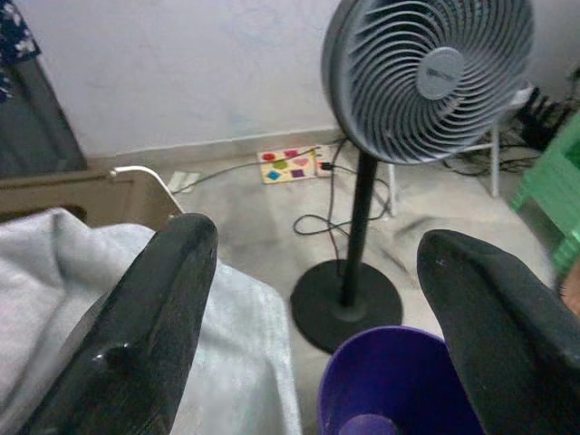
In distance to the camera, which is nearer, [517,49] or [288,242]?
[517,49]

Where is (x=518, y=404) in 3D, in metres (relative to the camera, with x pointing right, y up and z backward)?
(0.038, -0.032, -0.063)

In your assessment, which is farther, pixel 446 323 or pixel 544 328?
pixel 446 323

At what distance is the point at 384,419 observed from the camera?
772mm

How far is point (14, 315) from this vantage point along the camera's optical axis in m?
0.131

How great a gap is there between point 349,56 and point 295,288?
0.680m

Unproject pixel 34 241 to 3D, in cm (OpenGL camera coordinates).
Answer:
(-10.2, -0.9, -14.3)

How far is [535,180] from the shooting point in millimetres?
1149

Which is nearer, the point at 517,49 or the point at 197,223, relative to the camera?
the point at 197,223

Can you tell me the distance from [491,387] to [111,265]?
14.7 cm

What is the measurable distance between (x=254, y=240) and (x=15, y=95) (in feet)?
2.369

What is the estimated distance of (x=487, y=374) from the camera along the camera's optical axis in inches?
2.80

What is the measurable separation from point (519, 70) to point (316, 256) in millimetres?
720

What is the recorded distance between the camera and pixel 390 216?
1.202 meters

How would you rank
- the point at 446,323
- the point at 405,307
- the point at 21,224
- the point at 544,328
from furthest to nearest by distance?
the point at 405,307 → the point at 21,224 → the point at 446,323 → the point at 544,328

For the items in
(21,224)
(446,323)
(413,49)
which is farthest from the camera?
(413,49)

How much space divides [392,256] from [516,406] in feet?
3.453

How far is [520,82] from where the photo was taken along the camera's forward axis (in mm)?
472

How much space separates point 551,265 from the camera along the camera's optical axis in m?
1.080

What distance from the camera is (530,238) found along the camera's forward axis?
115.2cm

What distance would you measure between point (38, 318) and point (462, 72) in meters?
0.476

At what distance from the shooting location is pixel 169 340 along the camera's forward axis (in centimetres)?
6.7

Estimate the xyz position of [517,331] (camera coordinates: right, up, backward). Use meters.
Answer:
(0.038, -0.019, -0.063)
